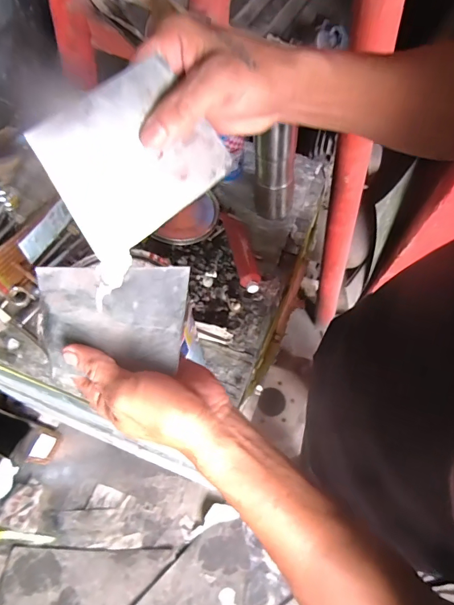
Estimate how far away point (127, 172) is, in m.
0.264
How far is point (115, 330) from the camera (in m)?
0.325
